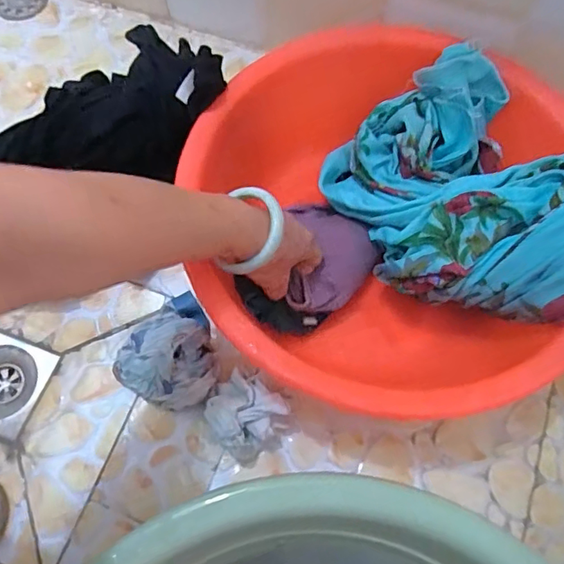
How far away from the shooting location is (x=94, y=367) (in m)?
0.542

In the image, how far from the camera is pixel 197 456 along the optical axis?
51.6 centimetres

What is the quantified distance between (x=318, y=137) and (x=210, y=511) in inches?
16.10

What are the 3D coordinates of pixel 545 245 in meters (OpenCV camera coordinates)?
(0.209, -0.029, 0.406)

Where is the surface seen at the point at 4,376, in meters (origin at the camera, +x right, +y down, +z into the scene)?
(-0.300, 0.102, 0.553)

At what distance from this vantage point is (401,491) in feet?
1.126

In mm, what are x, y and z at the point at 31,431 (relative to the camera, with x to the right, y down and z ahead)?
(-256, 154, 523)

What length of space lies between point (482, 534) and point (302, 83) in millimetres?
439

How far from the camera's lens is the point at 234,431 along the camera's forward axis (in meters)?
0.474

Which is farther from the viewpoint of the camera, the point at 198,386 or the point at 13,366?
the point at 13,366

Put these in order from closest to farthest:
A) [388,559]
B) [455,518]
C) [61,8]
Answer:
1. [455,518]
2. [388,559]
3. [61,8]

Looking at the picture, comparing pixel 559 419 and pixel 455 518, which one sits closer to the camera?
pixel 455 518

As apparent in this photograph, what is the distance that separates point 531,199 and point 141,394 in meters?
0.402

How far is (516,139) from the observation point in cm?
59.5

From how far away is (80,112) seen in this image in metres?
0.492

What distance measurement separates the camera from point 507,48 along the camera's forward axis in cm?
55.5

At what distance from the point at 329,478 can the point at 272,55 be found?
407 mm

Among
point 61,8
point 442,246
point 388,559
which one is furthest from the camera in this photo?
point 61,8

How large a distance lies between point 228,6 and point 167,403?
505 mm

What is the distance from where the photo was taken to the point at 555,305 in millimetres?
410

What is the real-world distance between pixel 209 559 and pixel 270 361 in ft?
0.498

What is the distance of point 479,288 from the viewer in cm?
46.5

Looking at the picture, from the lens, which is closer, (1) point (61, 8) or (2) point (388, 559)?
(2) point (388, 559)
